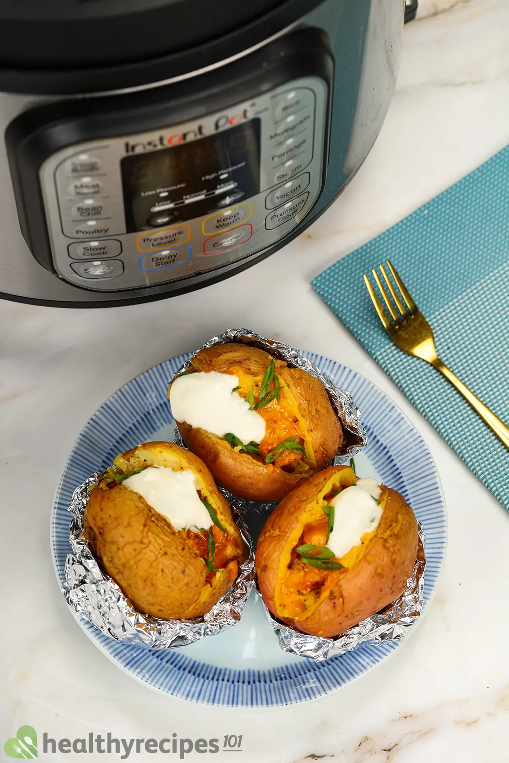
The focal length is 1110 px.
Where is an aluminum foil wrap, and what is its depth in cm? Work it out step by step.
Position in the image: (121, 610)
Edge pixels: (65, 572), (240, 612)
Size in the image = √((240 − 65)² + (612 − 572)²) = 180 px
True size ≈ 11.4 cm
Depth = focal length × true size ÷ size in the image = 1110 × 11.4 ÷ 180 = 70.3 cm
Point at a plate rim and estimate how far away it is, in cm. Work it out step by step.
Position in the image: (275, 700)
Edge pixels: (59, 584), (447, 508)
Size in the image = √((447 − 59)² + (584 − 508)²) = 395 px
True size ≈ 26.2 cm
Depth = focal length × true size ÷ size in the image = 1110 × 26.2 ÷ 395 = 73.6 cm
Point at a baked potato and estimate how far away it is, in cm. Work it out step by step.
Position in the image: (154, 536)
Edge pixels: (128, 451), (201, 614)
Size in the image = √((201 − 128)² + (614 − 451)²) = 179 px
True size ≈ 11.1 cm
Depth = focal length × true size ÷ size in the image = 1110 × 11.1 ÷ 179 = 68.8 cm
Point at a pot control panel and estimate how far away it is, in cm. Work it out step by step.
Position in the image: (185, 190)
Edge pixels: (50, 243), (323, 138)
Size in the image = √((323 − 50)² + (243 − 138)²) = 292 px
True size ≈ 16.4 cm
Depth = focal length × true size ÷ size in the image = 1110 × 16.4 ÷ 292 = 62.3 cm
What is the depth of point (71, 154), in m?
0.577
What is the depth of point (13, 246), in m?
0.666
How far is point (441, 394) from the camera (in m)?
0.827
